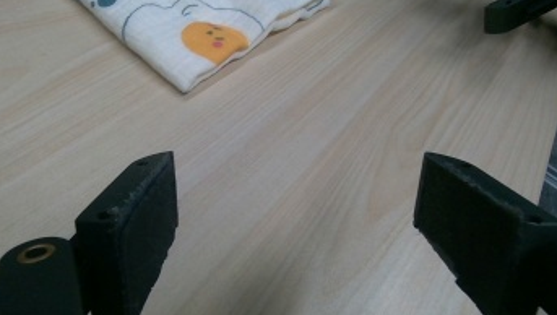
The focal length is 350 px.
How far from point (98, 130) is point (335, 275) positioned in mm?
119

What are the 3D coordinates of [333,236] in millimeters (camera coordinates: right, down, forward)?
(24, 34, 154)

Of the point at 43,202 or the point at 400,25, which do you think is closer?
the point at 43,202

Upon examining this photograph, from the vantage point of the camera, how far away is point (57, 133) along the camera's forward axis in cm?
14.6

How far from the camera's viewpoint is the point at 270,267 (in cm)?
13.9

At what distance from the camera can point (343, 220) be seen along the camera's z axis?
0.159 metres

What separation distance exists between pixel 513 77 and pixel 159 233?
0.279m

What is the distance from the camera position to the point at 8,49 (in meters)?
0.164

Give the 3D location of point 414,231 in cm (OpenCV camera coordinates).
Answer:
(6.3, 3.4, 16.6)

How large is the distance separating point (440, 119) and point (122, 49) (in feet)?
0.612

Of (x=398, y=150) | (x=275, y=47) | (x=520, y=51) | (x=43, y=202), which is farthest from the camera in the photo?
(x=520, y=51)

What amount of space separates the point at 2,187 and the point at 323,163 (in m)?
0.135

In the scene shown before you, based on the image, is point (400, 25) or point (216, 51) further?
point (400, 25)

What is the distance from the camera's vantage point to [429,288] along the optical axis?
0.495ft

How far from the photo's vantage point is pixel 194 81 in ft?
0.576

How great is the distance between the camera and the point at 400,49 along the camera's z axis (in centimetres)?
24.8

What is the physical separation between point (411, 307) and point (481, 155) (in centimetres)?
10.8

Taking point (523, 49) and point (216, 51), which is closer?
point (216, 51)

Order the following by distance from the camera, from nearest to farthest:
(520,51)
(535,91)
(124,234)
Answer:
(124,234), (535,91), (520,51)

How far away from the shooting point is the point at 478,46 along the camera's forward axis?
276mm

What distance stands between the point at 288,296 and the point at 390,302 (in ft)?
0.140

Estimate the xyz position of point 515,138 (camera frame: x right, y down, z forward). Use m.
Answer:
(0.147, -0.012, 0.222)

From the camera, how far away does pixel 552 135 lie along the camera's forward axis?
233 millimetres
